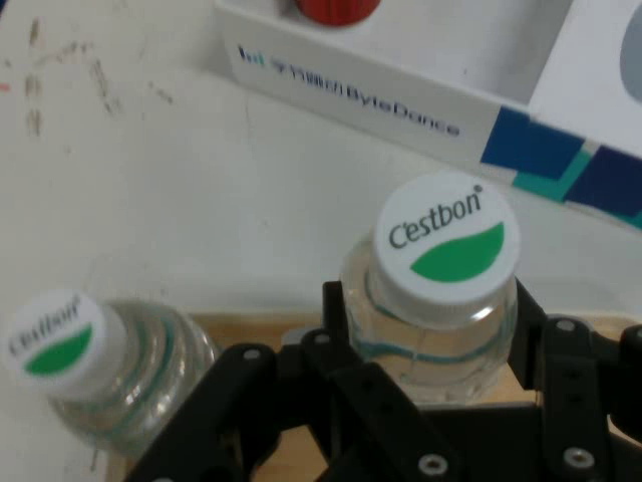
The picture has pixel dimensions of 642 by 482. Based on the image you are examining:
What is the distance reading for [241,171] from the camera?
0.432 meters

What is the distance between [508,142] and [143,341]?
0.256m

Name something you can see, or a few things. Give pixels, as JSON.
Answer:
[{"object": "water bottle", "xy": [442, 292]}]

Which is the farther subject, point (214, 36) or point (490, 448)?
point (214, 36)

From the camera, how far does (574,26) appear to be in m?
0.358

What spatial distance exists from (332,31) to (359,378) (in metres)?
0.399

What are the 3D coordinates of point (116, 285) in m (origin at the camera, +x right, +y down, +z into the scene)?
(-0.136, 0.030, 0.404)

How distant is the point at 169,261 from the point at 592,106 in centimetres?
27.7

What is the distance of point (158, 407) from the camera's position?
21.6 centimetres

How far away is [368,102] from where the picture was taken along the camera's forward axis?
0.402 m

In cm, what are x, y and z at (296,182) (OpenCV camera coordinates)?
(-1.8, -4.1, 42.7)

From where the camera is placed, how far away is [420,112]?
0.385m

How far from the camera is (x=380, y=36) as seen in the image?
466 millimetres

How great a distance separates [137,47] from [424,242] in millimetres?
406

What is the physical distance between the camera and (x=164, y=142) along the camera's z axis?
1.460 ft

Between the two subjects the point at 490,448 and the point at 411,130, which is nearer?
the point at 490,448

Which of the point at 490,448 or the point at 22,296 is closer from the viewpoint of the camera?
the point at 490,448

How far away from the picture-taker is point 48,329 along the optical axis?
17.8 cm
